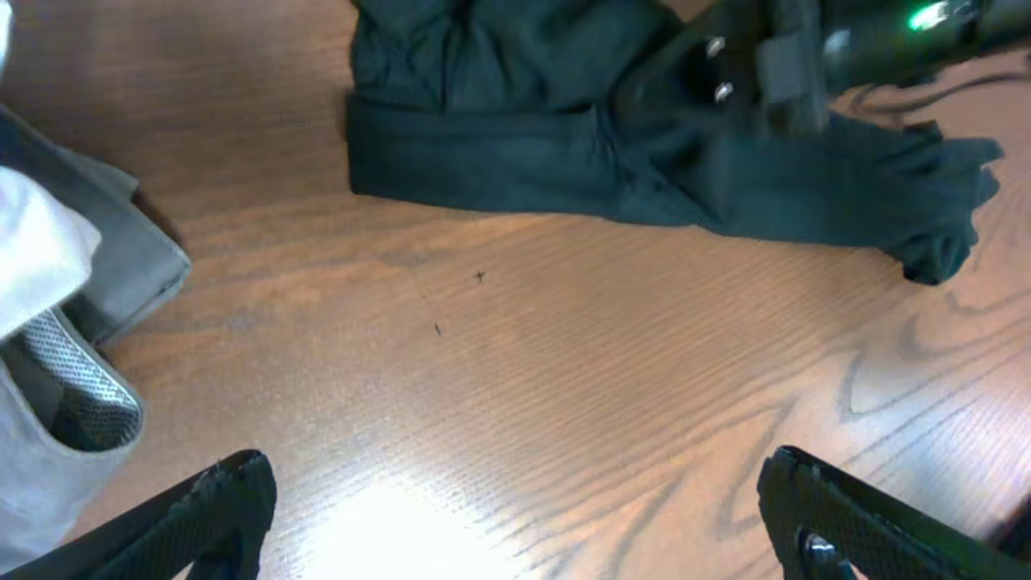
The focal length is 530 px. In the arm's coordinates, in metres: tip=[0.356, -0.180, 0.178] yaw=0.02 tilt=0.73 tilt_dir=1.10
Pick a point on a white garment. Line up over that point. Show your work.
White garment: pixel (49, 236)
Spot straight below the gripper: (373, 414)
Error right in the picture ~ -0.108 m
Error up in the picture ~ 0.058 m
Picture right, in the arm's axes = (cos(yaw), sin(yaw)) = (cos(0.02), sin(0.02)) = (1.000, 0.020)
Picture up, in the arm's axes = (-sin(yaw), cos(yaw)) = (-0.020, 1.000)
Move = error right * picture right + error up * picture up = -0.108 * (1.000, 0.020) + 0.058 * (-0.020, 1.000) = (-0.109, 0.056) m
Target = tip + move = (0.356, -0.180) + (-0.109, 0.056) = (0.247, -0.124) m
Distance to move = sqrt((-0.109)**2 + 0.056**2) = 0.123 m
Lined up to begin with (within 0.02 m)? 0.123 >= 0.02, so no
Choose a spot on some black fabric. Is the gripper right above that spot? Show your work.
Black fabric: pixel (527, 111)
Spot straight below the gripper: (373, 414)
Error right in the picture ~ 0.082 m
Error up in the picture ~ 0.179 m
Picture right, in the arm's axes = (cos(yaw), sin(yaw)) = (cos(0.02), sin(0.02)) = (1.000, 0.020)
Picture up, in the arm's axes = (-sin(yaw), cos(yaw)) = (-0.020, 1.000)
Move = error right * picture right + error up * picture up = 0.082 * (1.000, 0.020) + 0.179 * (-0.020, 1.000) = (0.078, 0.181) m
Target = tip + move = (0.356, -0.180) + (0.078, 0.181) = (0.434, 0.001) m
Distance to move = sqrt(0.078**2 + 0.181**2) = 0.197 m
Lined up (within 0.02 m)? 0.197 >= 0.02, so no
